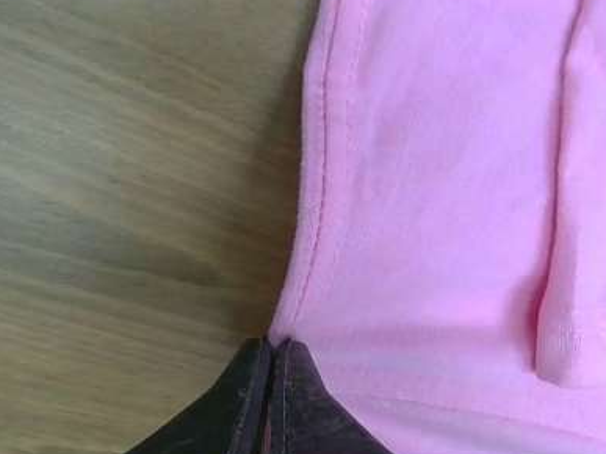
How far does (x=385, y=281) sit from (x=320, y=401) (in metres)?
0.07

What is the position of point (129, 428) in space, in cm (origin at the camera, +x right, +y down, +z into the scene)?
(-5.2, 6.1, 17.9)

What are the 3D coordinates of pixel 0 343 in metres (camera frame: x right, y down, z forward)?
(-0.082, 0.032, 0.163)

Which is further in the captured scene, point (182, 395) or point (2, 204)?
point (182, 395)

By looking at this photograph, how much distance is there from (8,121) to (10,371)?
6.9 centimetres

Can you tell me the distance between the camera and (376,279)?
0.549 feet

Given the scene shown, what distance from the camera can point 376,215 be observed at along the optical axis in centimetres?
16.3

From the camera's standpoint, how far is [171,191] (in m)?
0.16

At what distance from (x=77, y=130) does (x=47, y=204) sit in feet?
0.07

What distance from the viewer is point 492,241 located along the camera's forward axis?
0.17m

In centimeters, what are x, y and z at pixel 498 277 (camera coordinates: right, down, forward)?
(5.6, 1.5, 17.5)

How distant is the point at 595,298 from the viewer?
0.586 feet

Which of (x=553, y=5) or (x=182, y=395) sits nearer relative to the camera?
(x=553, y=5)

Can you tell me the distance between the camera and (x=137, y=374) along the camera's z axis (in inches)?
6.83

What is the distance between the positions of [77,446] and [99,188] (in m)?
0.08

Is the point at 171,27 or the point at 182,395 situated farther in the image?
the point at 182,395

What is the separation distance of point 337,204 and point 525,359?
79mm

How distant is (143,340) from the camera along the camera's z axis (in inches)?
6.70

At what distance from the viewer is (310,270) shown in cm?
16.4

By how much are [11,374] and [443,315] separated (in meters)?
0.12

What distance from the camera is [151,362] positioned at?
0.567ft
